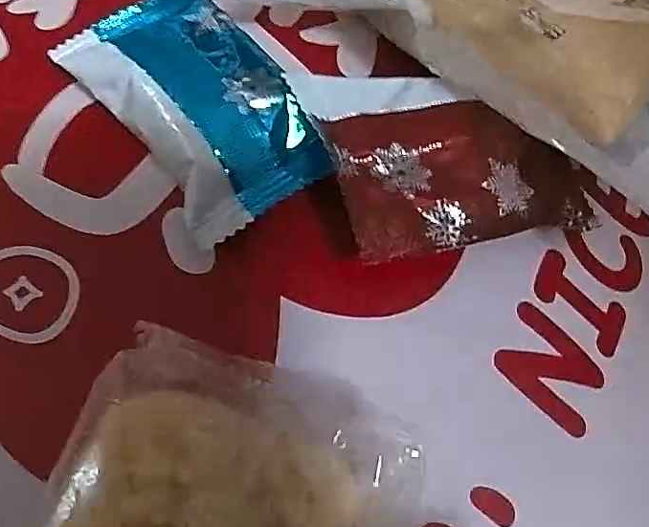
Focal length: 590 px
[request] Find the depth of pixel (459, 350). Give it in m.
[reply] around 0.142 m
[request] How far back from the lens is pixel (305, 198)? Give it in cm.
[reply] around 15.3 cm
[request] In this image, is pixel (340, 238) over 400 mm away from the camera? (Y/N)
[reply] N
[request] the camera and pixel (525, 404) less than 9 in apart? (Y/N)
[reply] Y
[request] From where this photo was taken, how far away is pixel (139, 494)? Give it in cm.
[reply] around 9.0 cm
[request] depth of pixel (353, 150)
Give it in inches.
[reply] around 5.5 in
